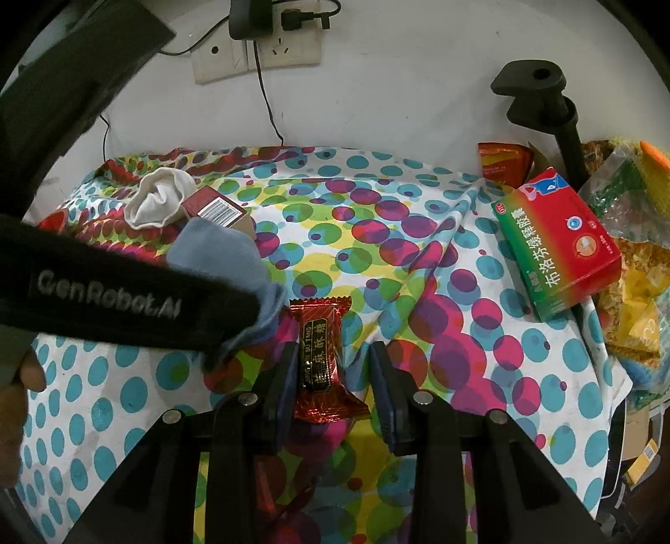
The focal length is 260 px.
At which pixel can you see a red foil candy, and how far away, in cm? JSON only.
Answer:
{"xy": [320, 347], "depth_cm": 11.6}

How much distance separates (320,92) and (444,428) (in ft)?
1.09

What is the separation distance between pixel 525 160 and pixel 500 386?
0.967 ft

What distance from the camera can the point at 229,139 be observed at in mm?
310

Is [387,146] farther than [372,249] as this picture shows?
Yes

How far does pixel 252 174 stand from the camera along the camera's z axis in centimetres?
27.1

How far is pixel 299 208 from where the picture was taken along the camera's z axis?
0.764ft

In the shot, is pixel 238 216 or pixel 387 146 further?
pixel 387 146

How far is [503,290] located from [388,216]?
11.9 centimetres

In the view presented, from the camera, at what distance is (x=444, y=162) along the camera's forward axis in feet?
0.93

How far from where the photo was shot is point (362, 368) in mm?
126

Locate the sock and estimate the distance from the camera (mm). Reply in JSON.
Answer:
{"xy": [218, 255], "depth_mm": 144}

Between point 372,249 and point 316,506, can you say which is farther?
point 372,249

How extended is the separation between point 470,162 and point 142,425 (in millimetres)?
416

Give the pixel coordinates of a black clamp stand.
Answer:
(540, 96)

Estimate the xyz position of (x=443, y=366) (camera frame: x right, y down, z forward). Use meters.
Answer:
(0.065, 0.048, 0.137)

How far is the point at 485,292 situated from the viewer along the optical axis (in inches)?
6.58

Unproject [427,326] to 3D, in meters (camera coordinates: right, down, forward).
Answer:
(0.060, 0.026, 0.155)

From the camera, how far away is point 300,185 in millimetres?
260

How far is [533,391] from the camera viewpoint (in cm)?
12.0
